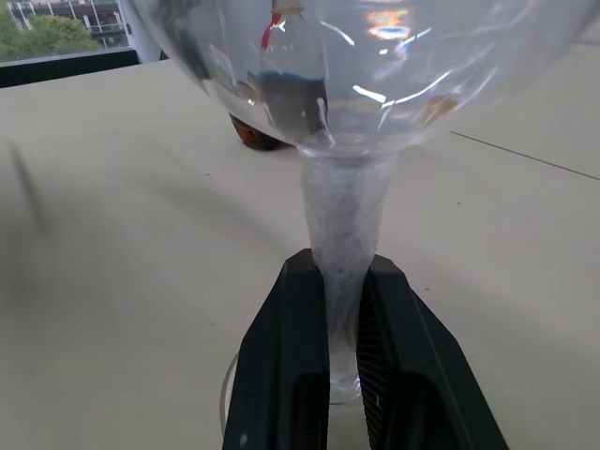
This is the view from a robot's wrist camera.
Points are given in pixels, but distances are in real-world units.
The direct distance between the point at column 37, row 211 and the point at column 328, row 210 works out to 21.4 cm.
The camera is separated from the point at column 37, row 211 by 21.4 cm.
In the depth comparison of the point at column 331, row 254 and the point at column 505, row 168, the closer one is the point at column 331, row 254.
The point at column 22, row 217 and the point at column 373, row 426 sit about 22.6 cm from each other.
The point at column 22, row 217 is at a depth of 21.0 cm.
